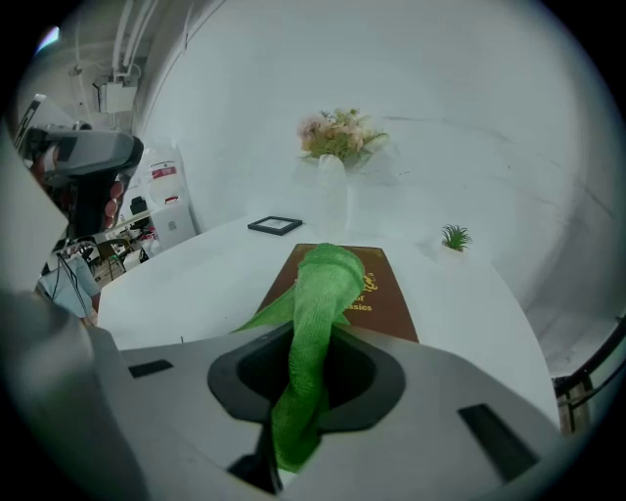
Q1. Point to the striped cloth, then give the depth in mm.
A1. No striped cloth in view

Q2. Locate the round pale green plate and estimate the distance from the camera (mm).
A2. No round pale green plate visible

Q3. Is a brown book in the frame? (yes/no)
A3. Yes

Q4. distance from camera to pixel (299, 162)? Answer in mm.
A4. 424

